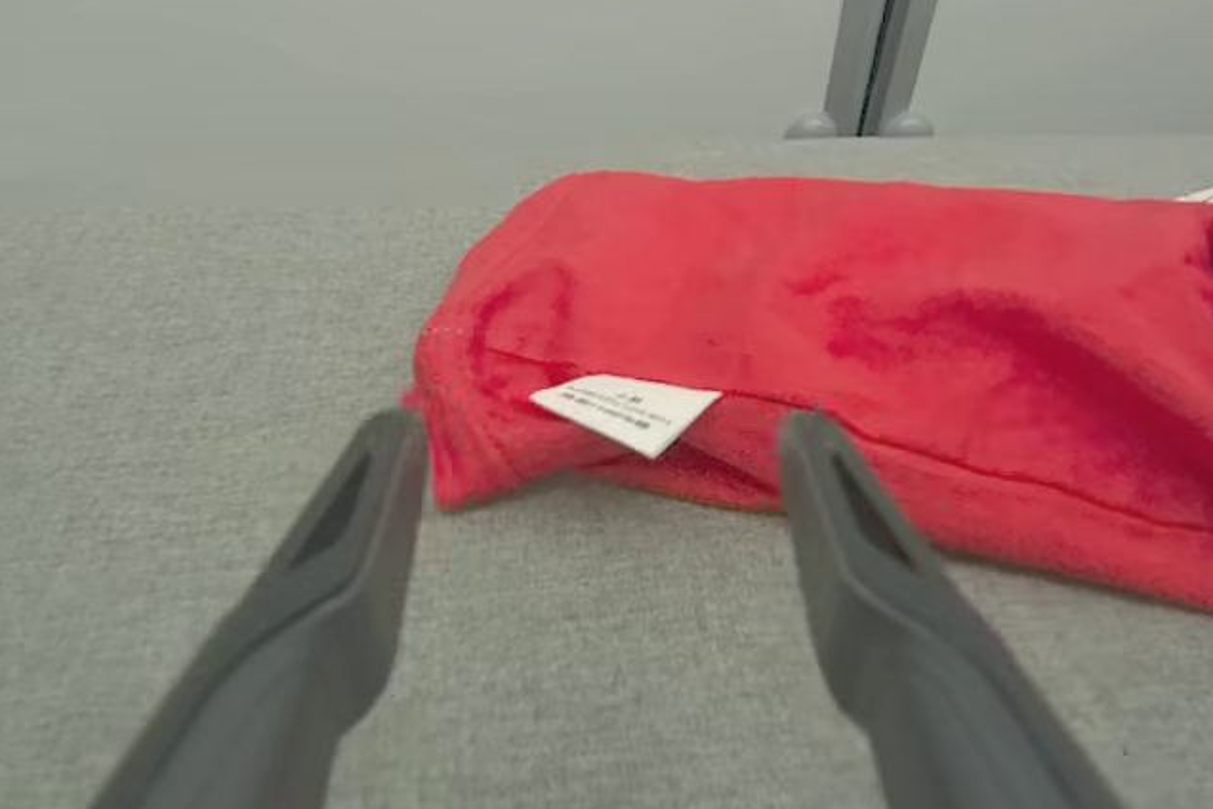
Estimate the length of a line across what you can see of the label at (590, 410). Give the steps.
True size ~ 3.3 cm
Edge pixels: (532, 401), (690, 426)
Size in pixels = sqrt((690 - 532)**2 + (426 - 401)**2) = 160 px
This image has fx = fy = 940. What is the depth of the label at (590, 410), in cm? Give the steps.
Distance from the camera = focal length * true size / size in pixels = 940 * 3.3 / 160 = 19.4 cm
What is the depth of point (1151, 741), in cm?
15.8
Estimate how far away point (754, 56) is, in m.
0.634
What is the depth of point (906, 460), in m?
0.181
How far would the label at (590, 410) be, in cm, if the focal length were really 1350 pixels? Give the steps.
Distance from the camera = focal length * true size / size in pixels = 1350 * 3.3 / 160 = 27.8 cm
